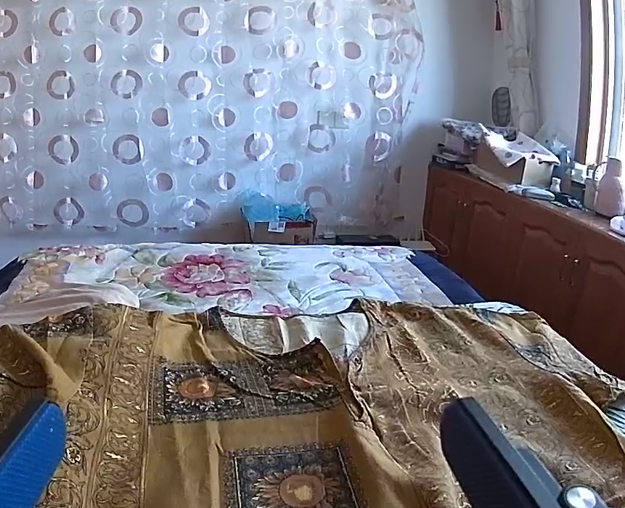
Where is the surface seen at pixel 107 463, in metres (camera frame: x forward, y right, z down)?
(0.278, -0.146, 0.153)

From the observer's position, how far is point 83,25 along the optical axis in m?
1.679

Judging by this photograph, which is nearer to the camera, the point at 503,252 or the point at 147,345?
the point at 147,345

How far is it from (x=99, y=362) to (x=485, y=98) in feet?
8.231

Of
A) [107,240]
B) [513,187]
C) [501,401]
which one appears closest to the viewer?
[501,401]

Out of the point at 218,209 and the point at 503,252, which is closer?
the point at 503,252

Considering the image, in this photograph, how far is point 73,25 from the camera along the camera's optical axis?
5.461 ft

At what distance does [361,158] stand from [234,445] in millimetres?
2066

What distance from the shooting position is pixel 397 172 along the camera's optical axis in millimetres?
2338

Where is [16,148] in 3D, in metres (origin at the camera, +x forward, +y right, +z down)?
(1.771, -1.390, -0.533)

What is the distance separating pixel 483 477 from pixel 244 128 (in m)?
2.115

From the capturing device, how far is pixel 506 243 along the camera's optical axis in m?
1.819

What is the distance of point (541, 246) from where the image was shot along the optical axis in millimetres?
1617

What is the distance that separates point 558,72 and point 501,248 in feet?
3.130

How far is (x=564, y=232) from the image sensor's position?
4.910 feet

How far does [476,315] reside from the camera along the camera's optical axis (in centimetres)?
56.6

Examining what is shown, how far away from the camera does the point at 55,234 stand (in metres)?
1.959

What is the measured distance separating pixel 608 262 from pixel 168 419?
1486 mm

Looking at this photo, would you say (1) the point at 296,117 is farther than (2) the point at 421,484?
Yes

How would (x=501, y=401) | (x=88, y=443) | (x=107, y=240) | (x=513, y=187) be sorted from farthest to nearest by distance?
(x=107, y=240)
(x=513, y=187)
(x=501, y=401)
(x=88, y=443)

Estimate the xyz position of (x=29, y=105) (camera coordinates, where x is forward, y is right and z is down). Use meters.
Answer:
(1.726, -1.296, -0.727)

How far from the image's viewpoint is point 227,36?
189.6 cm

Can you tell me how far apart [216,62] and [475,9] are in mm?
1467
